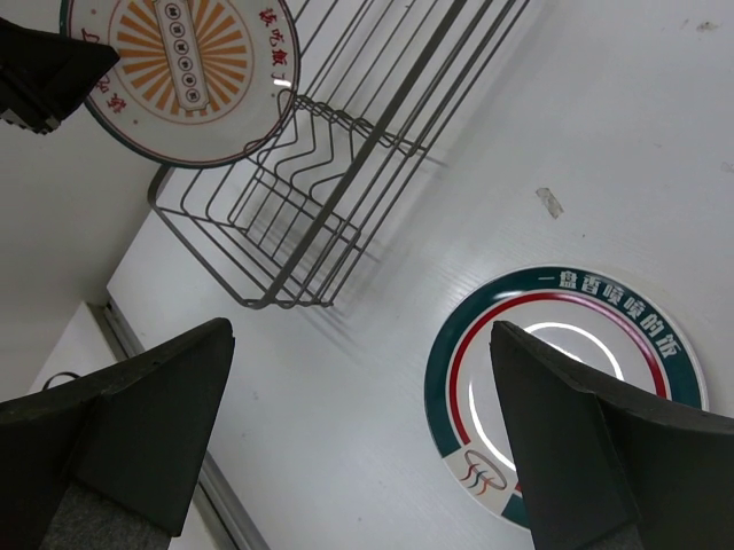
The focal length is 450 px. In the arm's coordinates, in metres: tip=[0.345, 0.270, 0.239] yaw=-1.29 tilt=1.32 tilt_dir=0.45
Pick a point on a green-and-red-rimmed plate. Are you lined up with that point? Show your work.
Green-and-red-rimmed plate: at (592, 317)
Where the gripper would land if lowered straight down: (535, 400)
Offset right in the image ≈ 0.047 m
Offset up in the image ≈ 0.053 m
Image right, in the arm's axes = (cos(yaw), sin(yaw)) = (cos(-1.29), sin(-1.29)) = (0.277, -0.961)
Image up, in the arm's axes = (-sin(yaw), cos(yaw)) = (0.961, 0.277)
Move = offset right · image right + offset up · image up = 0.047 · (0.277, -0.961) + 0.053 · (0.961, 0.277) = (0.064, -0.030) m
New position = tip + move = (0.345, 0.270) + (0.064, -0.030) = (0.409, 0.240) m
Distance to move = √(0.064² + (-0.030)²) = 0.071 m
Lined up (within 0.02 m)? 0.071 ≥ 0.02, so no
